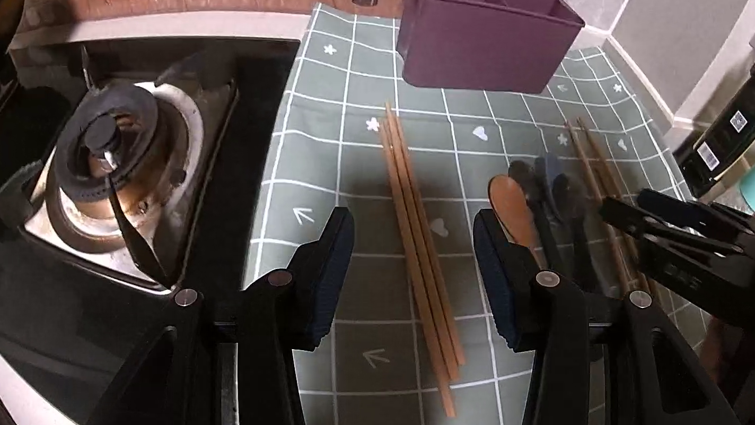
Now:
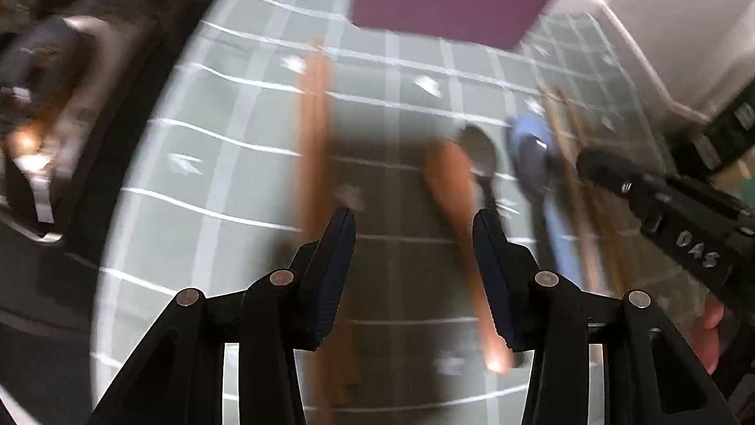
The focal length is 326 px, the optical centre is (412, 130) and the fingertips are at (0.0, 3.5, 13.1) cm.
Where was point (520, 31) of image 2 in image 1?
[546, 78]
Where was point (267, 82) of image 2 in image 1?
[354, 141]
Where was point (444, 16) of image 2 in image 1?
[483, 73]
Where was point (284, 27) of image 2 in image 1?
[356, 91]
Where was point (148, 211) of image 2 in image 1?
[273, 256]
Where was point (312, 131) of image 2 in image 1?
[397, 178]
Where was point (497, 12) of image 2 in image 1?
[526, 65]
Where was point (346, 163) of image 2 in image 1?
[430, 202]
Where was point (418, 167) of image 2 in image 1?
[485, 199]
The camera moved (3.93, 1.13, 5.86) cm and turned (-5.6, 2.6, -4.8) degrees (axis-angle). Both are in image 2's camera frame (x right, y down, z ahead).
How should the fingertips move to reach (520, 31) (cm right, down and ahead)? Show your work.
Match in image 1: (546, 78)
Lens distortion: too large to triangulate
Estimated depth: about 29.9 cm
Right of the camera: about 10.7 cm
Down from the camera: about -9.8 cm
From the fingertips = (right, down, depth) - fingertips = (10.7, -9.8, 29.9) - (0.0, 3.5, 13.1) = (10.7, -13.3, 16.8) cm
Between the fingers? no
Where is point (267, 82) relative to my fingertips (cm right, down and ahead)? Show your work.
Match in image 1: (354, 141)
Lens distortion: too large to triangulate
Estimated depth: about 20.8 cm
Right of the camera: about -10.0 cm
Down from the camera: about -3.3 cm
From the fingertips = (right, down, depth) - fingertips = (-10.0, -3.3, 20.8) - (0.0, 3.5, 13.1) = (-10.0, -6.8, 7.7) cm
Between the fingers? no
